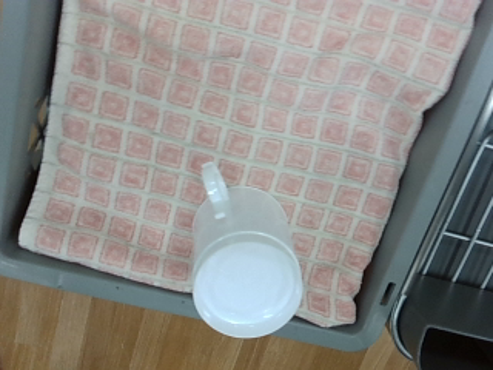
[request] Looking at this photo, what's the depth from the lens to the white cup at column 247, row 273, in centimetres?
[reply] about 27.7 cm
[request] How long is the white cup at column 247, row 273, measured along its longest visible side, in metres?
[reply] about 0.104 m
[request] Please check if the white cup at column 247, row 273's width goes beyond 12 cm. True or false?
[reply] false
